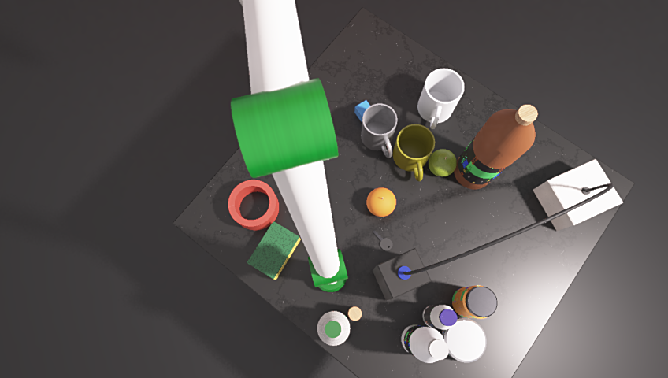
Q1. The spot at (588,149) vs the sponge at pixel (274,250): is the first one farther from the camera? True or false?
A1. True

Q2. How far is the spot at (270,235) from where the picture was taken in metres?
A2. 0.95

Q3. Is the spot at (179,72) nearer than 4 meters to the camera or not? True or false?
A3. True

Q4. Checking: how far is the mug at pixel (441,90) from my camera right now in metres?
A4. 1.06

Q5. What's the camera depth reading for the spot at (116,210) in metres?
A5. 1.67

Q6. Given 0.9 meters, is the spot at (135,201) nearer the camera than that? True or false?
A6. False

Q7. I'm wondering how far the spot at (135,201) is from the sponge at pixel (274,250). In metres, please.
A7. 0.97

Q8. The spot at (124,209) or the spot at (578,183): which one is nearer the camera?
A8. spot at (578,183)

